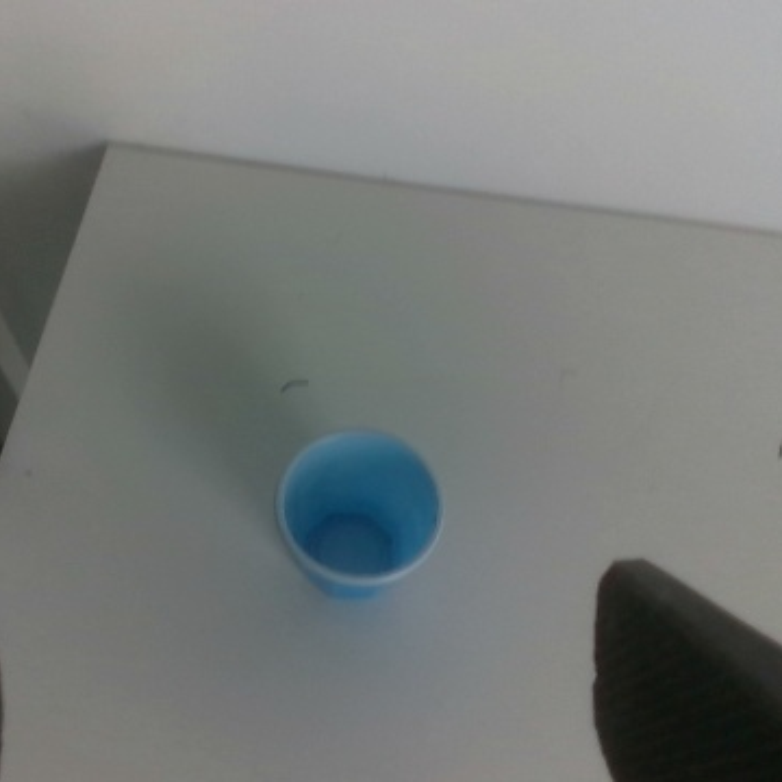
lateral offset of the cup at <359, 515> from the gripper fingers? Report lengths in centimetres. 4.1 cm right
Along the tool's pointing axis, how far past the tip is the cup at <359, 515>? Report lengths in centimetres. 35.2 cm
